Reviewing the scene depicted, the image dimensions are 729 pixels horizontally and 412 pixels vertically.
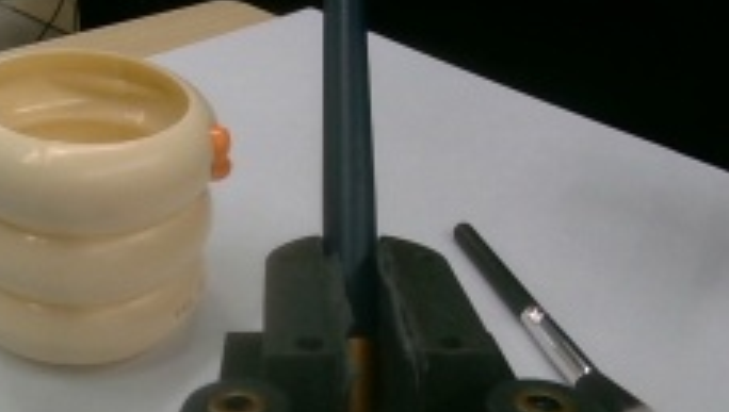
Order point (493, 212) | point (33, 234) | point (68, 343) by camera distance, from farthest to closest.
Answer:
1. point (493, 212)
2. point (68, 343)
3. point (33, 234)

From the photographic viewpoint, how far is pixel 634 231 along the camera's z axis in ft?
1.503

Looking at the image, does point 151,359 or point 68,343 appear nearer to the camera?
point 68,343

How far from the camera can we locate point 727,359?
1.210 feet

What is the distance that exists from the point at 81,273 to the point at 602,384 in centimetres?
22.4

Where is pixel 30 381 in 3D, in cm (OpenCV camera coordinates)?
(-12.9, 6.8, 25.1)

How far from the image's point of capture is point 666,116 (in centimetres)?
105.0

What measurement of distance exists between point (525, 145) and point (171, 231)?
34.4cm

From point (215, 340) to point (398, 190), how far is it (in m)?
0.179

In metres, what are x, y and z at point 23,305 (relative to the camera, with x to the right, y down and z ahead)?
(-0.125, 0.036, 0.241)

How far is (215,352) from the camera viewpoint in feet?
0.941

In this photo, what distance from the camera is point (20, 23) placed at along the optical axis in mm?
1949

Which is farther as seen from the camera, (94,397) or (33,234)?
(94,397)

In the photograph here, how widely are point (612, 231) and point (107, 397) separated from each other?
326mm

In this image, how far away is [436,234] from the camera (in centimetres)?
40.5

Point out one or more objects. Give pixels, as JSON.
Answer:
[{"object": "dark-handled brush", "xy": [343, 158]}]

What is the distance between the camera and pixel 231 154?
429 mm

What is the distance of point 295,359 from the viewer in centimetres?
6.7
